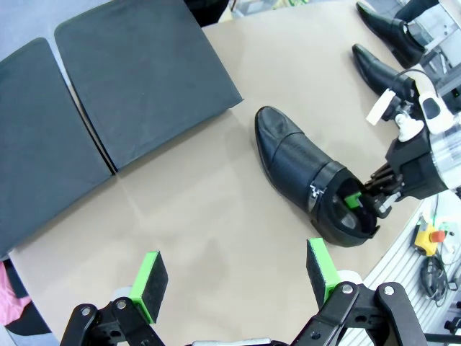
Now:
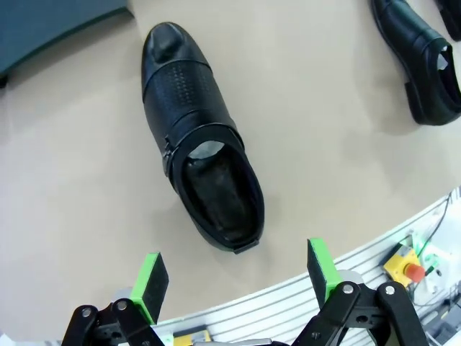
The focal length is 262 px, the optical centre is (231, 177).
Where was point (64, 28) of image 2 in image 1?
[199, 116]
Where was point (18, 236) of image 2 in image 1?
[167, 315]
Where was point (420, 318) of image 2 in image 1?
[452, 274]
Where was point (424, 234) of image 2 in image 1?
[431, 212]
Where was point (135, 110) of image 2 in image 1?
[256, 177]
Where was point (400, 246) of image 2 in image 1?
[418, 225]
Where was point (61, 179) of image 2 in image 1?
[210, 245]
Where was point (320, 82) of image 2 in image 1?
[351, 131]
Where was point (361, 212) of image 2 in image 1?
[398, 203]
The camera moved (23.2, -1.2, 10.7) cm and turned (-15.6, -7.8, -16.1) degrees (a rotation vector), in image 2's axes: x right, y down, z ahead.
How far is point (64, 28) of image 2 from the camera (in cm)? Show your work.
Match in image 1: (199, 116)
Lens distortion: too large to triangulate
Depth by eye ≈ 22.1 cm
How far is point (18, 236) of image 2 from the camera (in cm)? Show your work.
Match in image 1: (167, 315)
Lens distortion: too large to triangulate
Depth by eye ≈ 28.9 cm
